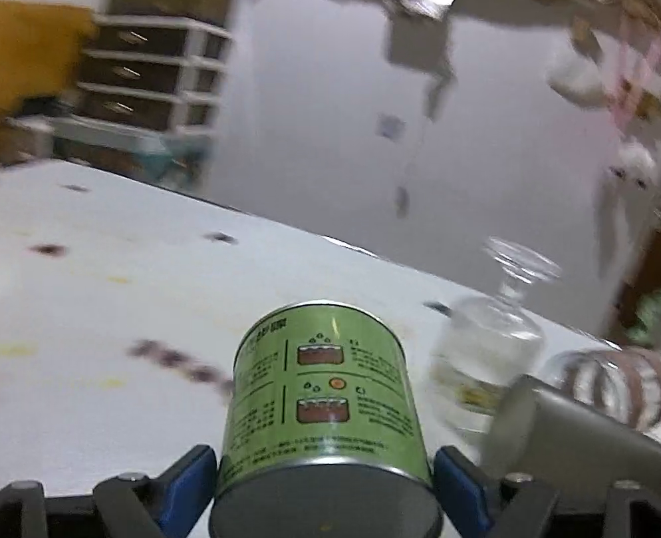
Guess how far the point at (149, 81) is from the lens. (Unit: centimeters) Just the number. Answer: 104
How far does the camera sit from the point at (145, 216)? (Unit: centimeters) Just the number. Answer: 55
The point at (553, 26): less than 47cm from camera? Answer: No
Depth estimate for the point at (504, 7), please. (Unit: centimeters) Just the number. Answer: 95
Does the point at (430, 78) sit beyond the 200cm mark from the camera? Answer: No
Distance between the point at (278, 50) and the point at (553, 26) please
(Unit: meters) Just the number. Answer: 0.65
